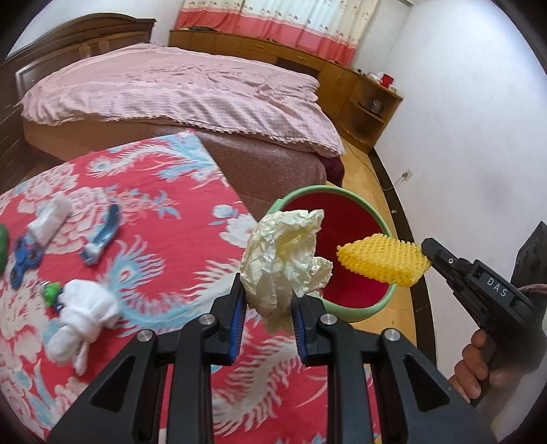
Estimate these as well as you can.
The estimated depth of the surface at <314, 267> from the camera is 11cm.
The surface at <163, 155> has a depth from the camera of 30cm.
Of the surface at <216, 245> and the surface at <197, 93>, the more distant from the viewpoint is the surface at <197, 93>.
